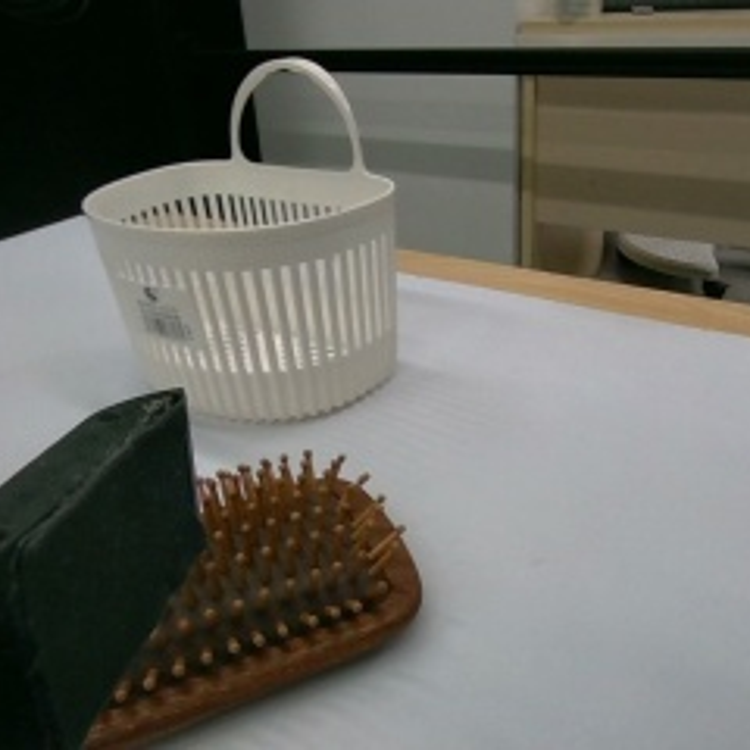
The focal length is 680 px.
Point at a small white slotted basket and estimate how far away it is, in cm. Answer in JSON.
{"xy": [245, 248], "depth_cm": 28.3}
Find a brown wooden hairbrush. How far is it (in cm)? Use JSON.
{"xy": [298, 598], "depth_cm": 20.6}
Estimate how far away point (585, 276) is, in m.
2.008
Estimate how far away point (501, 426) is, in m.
0.326
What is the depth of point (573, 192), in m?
1.504
